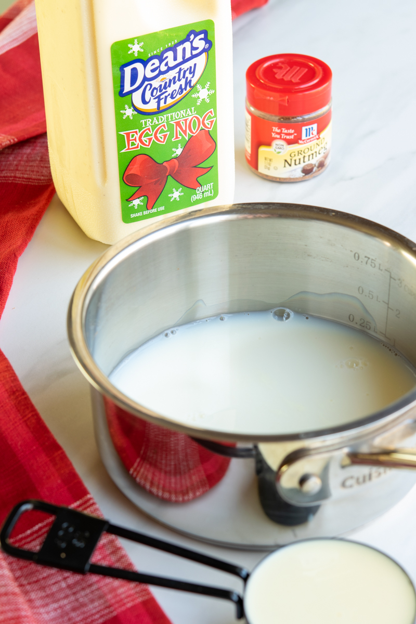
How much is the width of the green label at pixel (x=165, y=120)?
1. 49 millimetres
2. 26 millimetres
1

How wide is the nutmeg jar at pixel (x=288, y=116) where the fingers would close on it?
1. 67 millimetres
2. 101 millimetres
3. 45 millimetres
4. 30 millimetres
3

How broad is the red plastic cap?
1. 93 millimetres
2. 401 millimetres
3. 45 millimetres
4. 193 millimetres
3

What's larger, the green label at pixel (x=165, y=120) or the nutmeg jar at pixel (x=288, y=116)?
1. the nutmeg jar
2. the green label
2

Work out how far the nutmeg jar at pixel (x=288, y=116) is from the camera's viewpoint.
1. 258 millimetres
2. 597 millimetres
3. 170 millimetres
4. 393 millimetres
2

